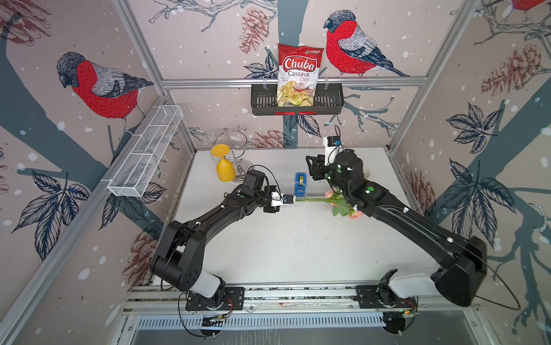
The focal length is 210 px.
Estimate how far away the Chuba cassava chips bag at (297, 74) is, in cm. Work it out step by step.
Opposite edges: (277, 74), (317, 75)
True size ≈ 16.9 cm
Size in pixels = √((317 − 277)² + (75 − 74)²) = 40 px
Depth = focal length × true size / size in pixels = 210 × 16.9 / 40 = 88.7 cm
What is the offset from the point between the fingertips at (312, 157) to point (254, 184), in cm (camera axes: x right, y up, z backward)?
-20.0, -9.3, 6.4
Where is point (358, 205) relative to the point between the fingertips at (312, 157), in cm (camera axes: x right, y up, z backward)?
9.0, -13.4, 21.5
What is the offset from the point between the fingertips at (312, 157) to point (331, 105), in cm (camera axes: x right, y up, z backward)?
11.8, 24.2, -19.5
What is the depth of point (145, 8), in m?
0.751
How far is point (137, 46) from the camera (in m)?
0.809
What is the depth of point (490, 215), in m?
0.672
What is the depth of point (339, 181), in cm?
60.0
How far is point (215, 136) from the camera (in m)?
0.972
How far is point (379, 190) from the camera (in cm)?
54.6
